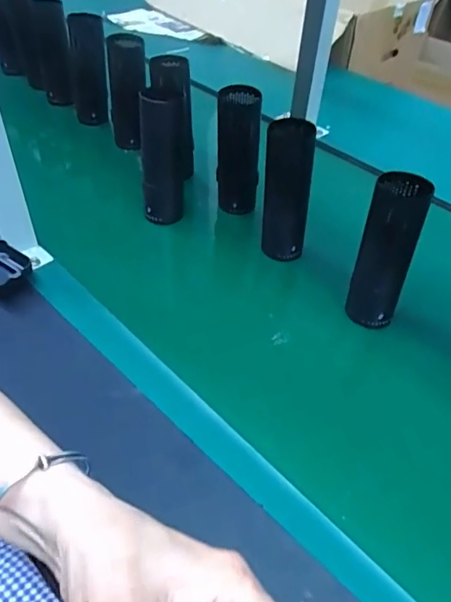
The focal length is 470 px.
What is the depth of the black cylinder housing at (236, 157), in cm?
63.2
